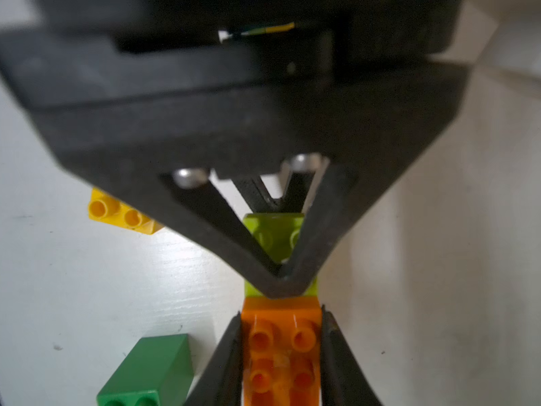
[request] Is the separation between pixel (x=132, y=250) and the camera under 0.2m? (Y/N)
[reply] Y
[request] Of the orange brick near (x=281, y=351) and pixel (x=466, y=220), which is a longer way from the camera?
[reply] pixel (x=466, y=220)
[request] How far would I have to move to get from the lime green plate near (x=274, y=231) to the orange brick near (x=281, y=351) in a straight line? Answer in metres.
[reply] approx. 0.043m
